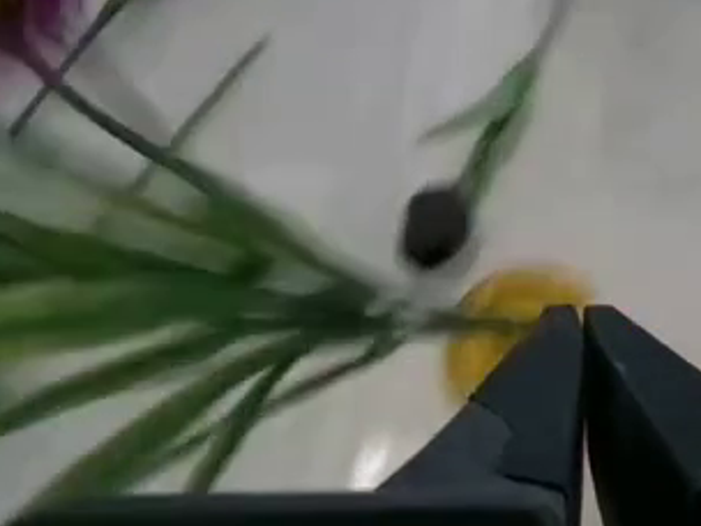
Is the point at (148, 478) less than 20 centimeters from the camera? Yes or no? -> no
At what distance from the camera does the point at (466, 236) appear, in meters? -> 0.393 meters
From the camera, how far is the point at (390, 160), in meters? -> 0.425 meters
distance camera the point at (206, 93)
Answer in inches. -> 18.4 inches
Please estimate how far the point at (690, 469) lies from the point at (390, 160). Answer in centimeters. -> 37.4 centimeters
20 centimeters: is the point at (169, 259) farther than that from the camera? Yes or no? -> yes
